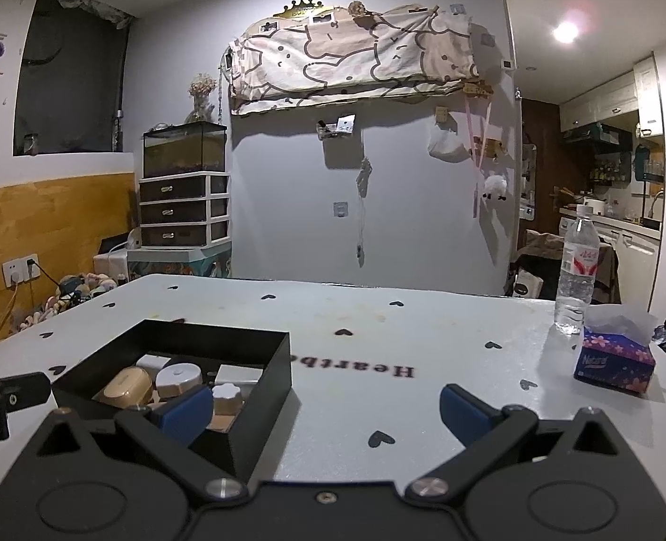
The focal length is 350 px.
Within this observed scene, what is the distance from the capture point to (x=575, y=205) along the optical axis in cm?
248.7

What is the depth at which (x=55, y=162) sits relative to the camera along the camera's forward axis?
1.04m

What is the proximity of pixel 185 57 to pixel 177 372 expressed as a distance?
5.150 ft

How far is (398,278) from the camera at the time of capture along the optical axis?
1.35 m

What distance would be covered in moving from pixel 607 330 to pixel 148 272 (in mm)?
1404

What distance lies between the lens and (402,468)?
0.26 meters

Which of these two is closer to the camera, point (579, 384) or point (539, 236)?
point (579, 384)

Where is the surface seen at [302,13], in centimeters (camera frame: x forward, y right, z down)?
(118.0, -12.1, -108.2)

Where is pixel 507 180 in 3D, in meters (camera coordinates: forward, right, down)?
(1.165, 0.646, -0.345)

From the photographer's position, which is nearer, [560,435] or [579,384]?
[560,435]

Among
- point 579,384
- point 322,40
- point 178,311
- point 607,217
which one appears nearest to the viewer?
point 579,384

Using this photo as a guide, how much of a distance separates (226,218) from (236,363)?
111.7 centimetres

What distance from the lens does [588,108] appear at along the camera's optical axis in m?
2.15

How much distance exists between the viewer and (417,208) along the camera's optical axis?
1.28 m

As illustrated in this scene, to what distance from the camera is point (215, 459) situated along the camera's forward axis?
21.5 cm

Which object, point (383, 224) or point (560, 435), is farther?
point (383, 224)

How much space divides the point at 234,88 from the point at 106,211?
785mm

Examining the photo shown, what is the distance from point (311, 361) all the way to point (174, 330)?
0.605 feet

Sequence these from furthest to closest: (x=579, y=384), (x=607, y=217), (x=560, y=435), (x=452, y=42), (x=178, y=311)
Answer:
(x=607, y=217) → (x=452, y=42) → (x=178, y=311) → (x=579, y=384) → (x=560, y=435)

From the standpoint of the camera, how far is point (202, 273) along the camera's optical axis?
127.4 centimetres

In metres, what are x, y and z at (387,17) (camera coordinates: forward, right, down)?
(1.109, 0.214, -1.000)

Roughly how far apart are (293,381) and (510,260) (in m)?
1.12

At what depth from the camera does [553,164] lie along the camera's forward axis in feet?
9.34
